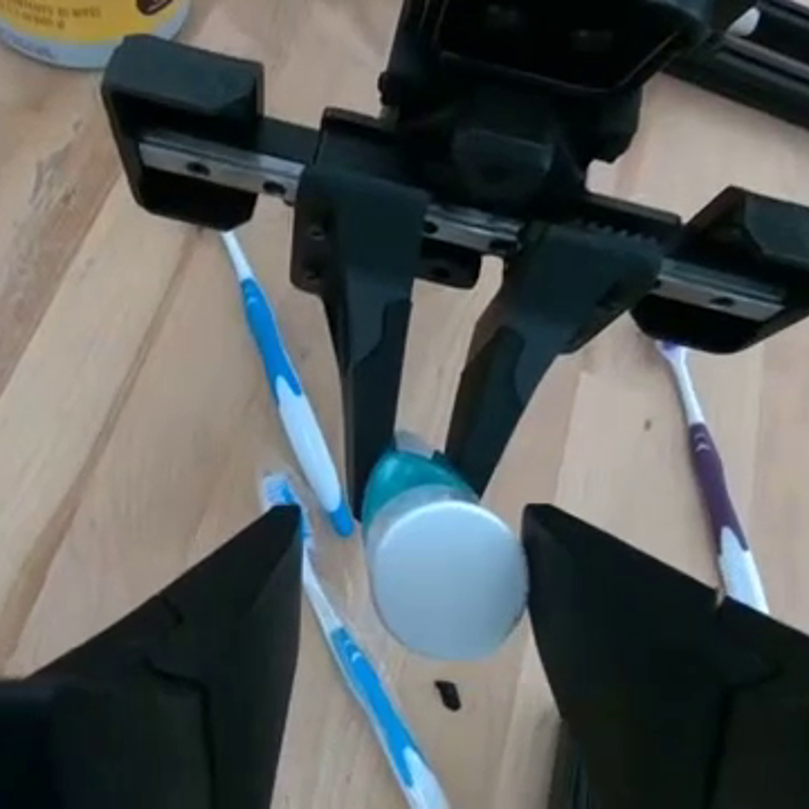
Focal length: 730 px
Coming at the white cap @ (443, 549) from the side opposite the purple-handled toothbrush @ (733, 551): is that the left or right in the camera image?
Left
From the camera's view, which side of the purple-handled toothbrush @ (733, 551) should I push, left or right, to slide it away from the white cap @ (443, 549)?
Left
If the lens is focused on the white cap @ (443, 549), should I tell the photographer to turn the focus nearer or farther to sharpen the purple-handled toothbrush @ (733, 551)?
Farther
